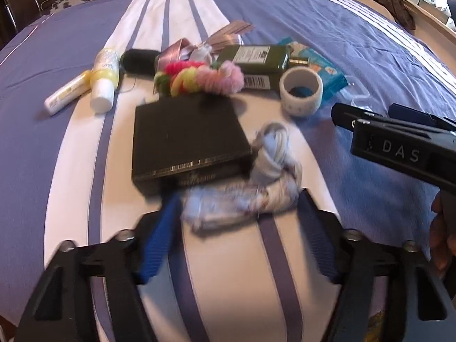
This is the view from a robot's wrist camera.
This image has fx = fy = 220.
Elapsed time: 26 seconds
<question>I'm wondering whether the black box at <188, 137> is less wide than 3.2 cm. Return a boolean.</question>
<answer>false</answer>
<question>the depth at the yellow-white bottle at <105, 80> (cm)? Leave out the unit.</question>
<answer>16.7</answer>
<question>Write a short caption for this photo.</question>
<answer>A black gripper reaches toward a black box and other small items on a blue and white striped cloth.</answer>
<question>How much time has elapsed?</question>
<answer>26 seconds</answer>
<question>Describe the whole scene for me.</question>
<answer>A group of small items sits on a blue and white striped cloth, with a black box and a twisted pale bundle nearest the camera. Behind them are a small bottle, colourful fuzzy bands, a green box, a roll of tape and a blue packet. Black gripper jaws come in from the bottom, and another black device with a hand near it is at the right.</answer>
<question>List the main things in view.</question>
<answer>Black box, twisted pale wrapping, small bottle, roll of tape, colourful fuzzy bands, green box, blue packet, striped cloth, grippers</answer>
